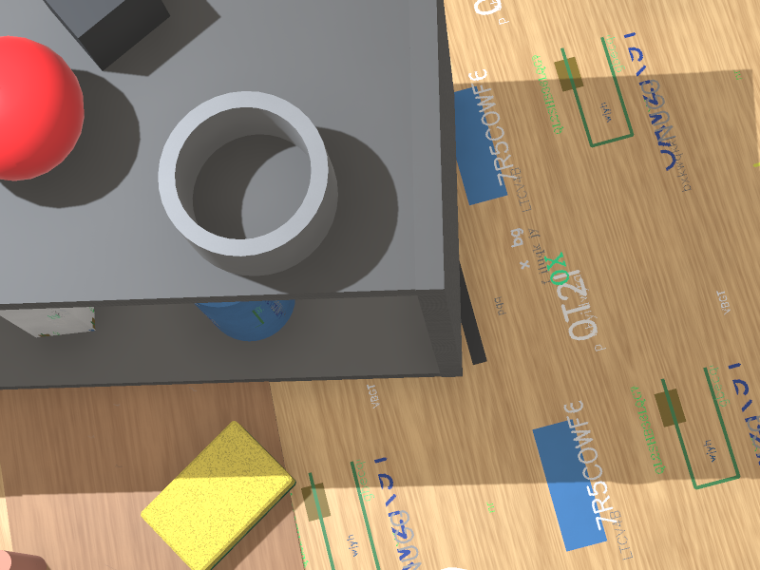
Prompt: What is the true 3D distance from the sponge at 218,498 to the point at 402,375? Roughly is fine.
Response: Roughly 0.17 m.

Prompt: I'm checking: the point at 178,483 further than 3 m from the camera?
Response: Nope.

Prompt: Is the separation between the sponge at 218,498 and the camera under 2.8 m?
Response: Yep.

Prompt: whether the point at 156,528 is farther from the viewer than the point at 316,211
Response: Yep.

